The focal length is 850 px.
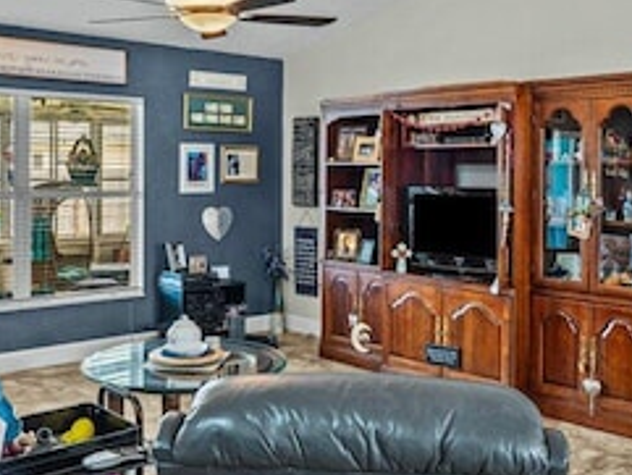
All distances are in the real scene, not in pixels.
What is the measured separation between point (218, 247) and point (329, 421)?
545 centimetres

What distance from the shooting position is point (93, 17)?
5.65m

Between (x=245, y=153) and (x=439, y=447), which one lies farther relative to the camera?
(x=245, y=153)

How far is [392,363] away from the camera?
5851 millimetres

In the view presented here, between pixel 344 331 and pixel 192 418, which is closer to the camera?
pixel 192 418

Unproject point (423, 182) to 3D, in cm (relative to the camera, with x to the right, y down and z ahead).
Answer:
(76, -40, 600)

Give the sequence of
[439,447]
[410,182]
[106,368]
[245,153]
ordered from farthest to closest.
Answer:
1. [245,153]
2. [410,182]
3. [106,368]
4. [439,447]

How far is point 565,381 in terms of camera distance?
16.7 feet

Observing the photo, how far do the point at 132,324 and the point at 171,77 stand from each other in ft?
6.33

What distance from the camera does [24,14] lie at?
18.0 ft

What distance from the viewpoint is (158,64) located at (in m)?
6.46

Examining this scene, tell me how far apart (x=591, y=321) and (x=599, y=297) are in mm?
148

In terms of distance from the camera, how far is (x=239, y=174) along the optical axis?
7.07 metres

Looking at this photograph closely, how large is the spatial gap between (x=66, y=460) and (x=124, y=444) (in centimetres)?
17

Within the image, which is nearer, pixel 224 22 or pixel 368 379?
pixel 368 379

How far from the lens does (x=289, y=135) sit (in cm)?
727

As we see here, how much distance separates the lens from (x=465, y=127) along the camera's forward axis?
5580 millimetres

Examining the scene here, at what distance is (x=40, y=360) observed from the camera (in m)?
6.03

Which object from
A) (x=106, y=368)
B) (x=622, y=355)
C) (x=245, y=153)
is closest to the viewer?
(x=106, y=368)

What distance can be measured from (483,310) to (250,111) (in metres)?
2.83

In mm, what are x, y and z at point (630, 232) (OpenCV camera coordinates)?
(1790, -40, 4854)

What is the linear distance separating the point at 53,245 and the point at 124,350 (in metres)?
2.45

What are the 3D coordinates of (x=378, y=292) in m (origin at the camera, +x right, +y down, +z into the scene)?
(0.44, 0.37, 5.94)
